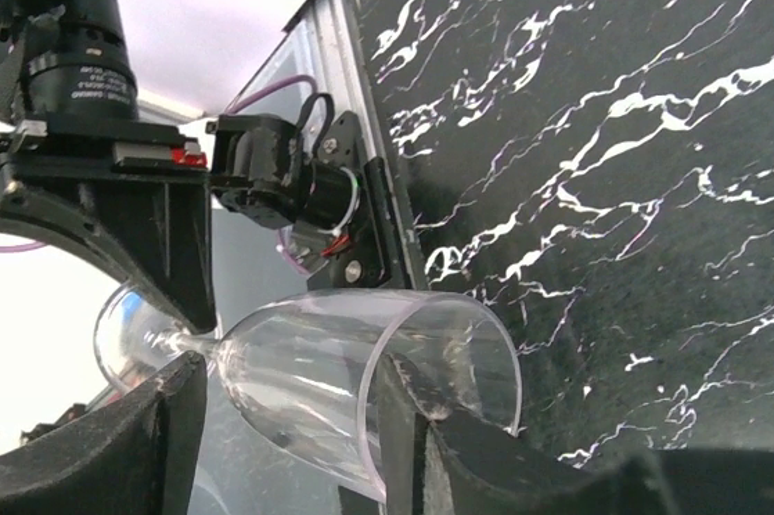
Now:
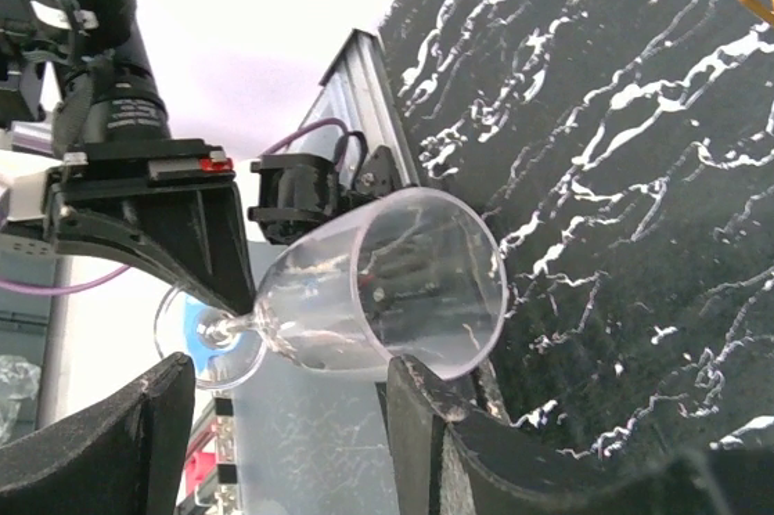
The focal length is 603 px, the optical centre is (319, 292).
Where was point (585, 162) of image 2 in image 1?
[573, 168]
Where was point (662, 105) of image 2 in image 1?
[666, 122]
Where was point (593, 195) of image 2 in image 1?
[579, 205]
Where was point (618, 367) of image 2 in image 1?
[586, 389]
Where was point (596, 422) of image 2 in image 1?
[556, 441]
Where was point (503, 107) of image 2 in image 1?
[489, 92]
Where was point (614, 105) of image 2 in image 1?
[612, 113]
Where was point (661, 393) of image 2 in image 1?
[629, 423]
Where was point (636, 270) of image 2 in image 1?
[617, 292]
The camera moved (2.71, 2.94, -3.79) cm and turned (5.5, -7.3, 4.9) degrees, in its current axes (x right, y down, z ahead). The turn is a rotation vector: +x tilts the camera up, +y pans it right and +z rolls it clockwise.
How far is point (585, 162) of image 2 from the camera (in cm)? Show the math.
In image 1: (573, 168)
Lens distortion: small
Corrected for the turn = (573, 168) rotated by (-5.5, 7.3, -4.9) degrees = (654, 196)
Disparity in x = 654 - 585 = 69 px
Pixels from centre = 654 - 319 = 335 px
Depth = (focal length * move right - pixels from centre * move ahead) / disparity = (603 * 2.71 - 335 * (-3.79)) / 69 = (1634.13 - (-1269.65)) / 69 = 2903.78 / 69 = 42.1 cm
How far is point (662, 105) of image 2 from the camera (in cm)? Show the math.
In image 1: (666, 122)
Lens distortion: small
Corrected for the turn = (666, 122) rotated by (-5.5, 7.3, -4.9) degrees = (751, 138)
Disparity in x = 751 - 662 = 89 px
Pixels from centre = 751 - 319 = 432 px
Depth = (focal length * move right - pixels from centre * move ahead) / disparity = (603 * 2.71 - 432 * (-3.79)) / 89 = (1634.13 - (-1637.28)) / 89 = 3271.41 / 89 = 36.8 cm
